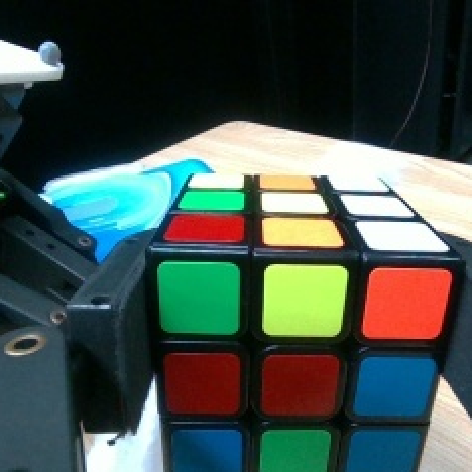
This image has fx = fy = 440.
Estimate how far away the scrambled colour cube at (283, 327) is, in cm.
7.7
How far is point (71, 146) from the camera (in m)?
1.016
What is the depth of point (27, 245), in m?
0.157
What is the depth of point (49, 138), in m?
0.972
